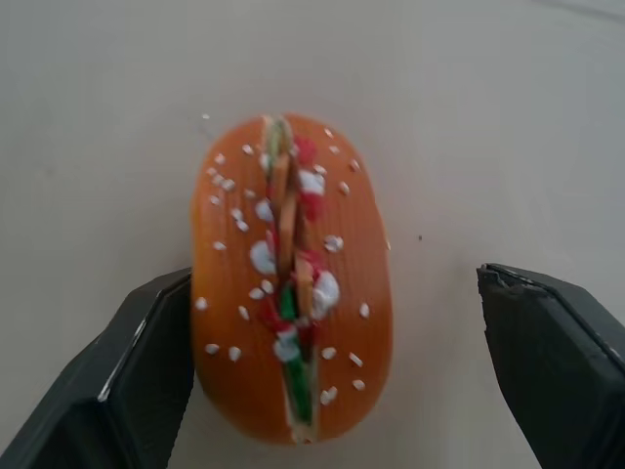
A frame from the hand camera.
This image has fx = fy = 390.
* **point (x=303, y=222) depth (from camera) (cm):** 7.6
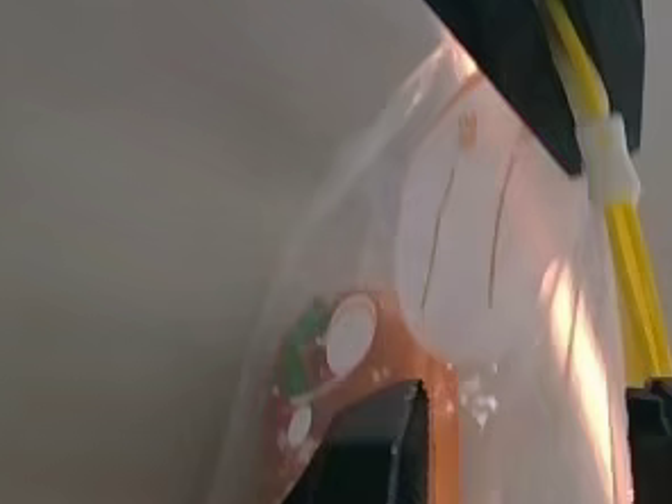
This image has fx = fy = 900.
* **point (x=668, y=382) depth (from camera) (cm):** 8.5
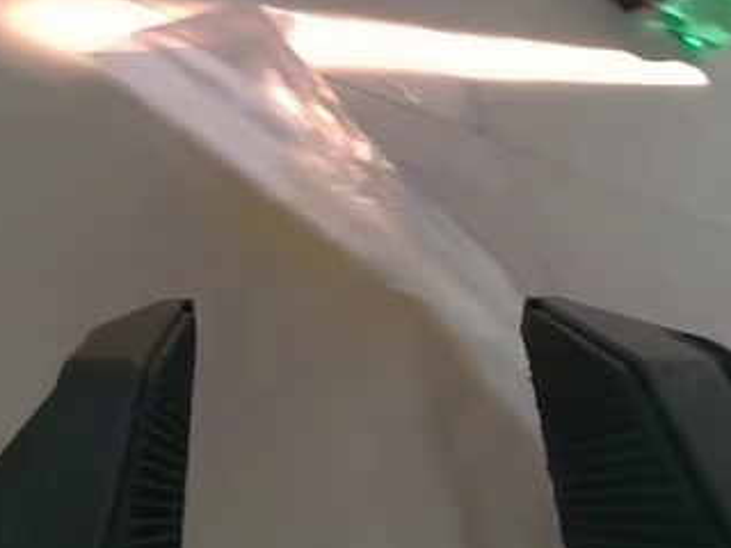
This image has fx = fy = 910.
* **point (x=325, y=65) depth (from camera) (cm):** 32.8
